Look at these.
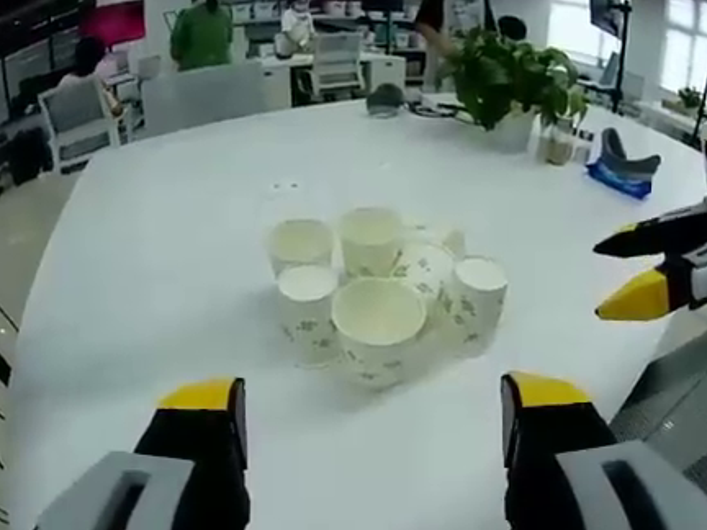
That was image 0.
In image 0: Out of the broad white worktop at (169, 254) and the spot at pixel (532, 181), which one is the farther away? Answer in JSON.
{"answer": "spot at pixel (532, 181)"}

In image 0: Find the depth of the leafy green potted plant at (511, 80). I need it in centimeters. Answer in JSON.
{"answer_cm": 65.9}

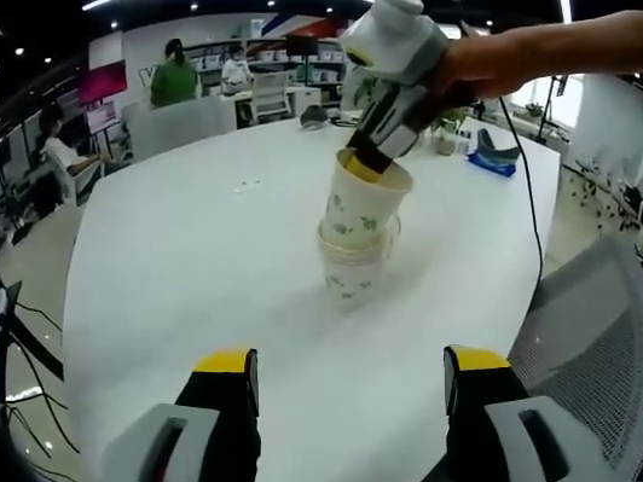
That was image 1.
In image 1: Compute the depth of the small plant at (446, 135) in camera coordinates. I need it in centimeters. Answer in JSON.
{"answer_cm": 75.8}

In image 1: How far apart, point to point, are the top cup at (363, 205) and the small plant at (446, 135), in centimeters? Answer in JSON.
{"answer_cm": 75.0}

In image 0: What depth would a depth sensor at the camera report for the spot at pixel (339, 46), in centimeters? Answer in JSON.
{"answer_cm": 267.8}

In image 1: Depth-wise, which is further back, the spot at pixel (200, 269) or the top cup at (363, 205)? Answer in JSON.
{"answer": "spot at pixel (200, 269)"}

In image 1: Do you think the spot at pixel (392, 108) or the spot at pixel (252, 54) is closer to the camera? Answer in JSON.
{"answer": "spot at pixel (392, 108)"}

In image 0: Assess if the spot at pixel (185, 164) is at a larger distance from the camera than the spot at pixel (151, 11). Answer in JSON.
{"answer": false}

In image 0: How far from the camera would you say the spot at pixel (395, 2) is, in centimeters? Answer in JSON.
{"answer_cm": 331.6}

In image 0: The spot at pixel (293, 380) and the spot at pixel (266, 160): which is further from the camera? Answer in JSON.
{"answer": "spot at pixel (266, 160)"}

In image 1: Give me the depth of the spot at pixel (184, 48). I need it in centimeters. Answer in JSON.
{"answer_cm": 292.5}

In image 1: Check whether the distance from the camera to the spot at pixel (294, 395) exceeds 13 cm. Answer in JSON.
{"answer": true}

